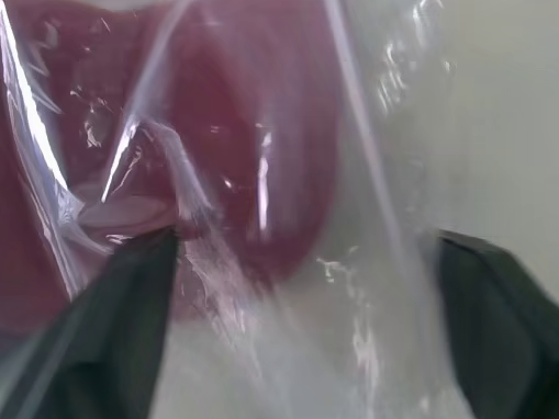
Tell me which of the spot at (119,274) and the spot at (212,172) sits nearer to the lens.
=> The spot at (119,274)
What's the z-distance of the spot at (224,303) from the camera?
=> About 104 mm
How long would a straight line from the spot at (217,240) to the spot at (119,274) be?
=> About 33 mm
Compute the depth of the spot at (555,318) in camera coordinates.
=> About 69 mm
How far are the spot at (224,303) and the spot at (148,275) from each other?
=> About 29 mm
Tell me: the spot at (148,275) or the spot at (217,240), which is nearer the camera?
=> The spot at (148,275)
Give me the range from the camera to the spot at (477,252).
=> About 86 mm
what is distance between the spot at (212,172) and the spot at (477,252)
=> About 58 mm
